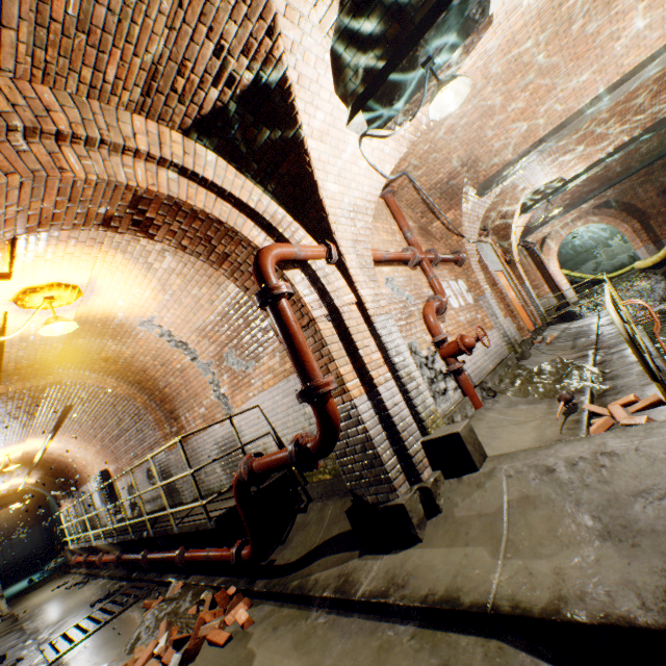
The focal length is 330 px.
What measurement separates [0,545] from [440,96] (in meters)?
32.4

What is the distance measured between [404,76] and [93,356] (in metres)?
7.47

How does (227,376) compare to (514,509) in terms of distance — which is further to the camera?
(227,376)

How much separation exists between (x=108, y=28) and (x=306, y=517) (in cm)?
571

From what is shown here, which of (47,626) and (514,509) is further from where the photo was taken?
(47,626)

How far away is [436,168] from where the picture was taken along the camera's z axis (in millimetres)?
6547

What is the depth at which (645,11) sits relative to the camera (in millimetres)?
4906

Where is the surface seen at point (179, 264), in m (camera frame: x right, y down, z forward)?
(-2.25, -1.00, 4.88)

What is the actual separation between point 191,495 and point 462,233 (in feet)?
29.2

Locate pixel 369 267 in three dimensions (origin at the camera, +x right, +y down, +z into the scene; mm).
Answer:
(496, -874, 4473)

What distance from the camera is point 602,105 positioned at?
6281mm

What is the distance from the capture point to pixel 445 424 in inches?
172

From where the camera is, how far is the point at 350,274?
412 centimetres

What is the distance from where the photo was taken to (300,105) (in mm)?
3270

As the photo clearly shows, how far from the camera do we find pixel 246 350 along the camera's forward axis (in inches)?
223

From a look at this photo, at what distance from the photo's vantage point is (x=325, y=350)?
12.3 ft

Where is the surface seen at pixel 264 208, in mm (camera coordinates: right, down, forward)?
(-766, -1397, 3740)

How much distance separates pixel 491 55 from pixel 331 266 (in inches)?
140

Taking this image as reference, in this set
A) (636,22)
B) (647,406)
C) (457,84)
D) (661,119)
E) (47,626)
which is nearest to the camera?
(457,84)

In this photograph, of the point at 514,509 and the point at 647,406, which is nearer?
the point at 514,509

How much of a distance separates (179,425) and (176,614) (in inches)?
157

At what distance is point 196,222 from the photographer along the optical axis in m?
3.45

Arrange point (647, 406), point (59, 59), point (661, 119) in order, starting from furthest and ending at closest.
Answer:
1. point (661, 119)
2. point (647, 406)
3. point (59, 59)
